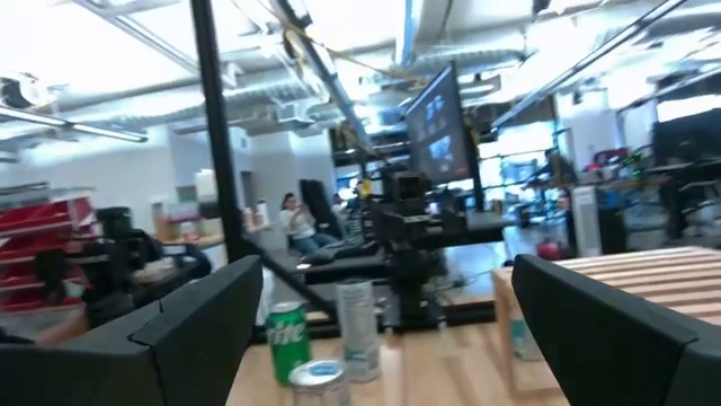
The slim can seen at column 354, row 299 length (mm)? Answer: 158
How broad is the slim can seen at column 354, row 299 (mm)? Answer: 55
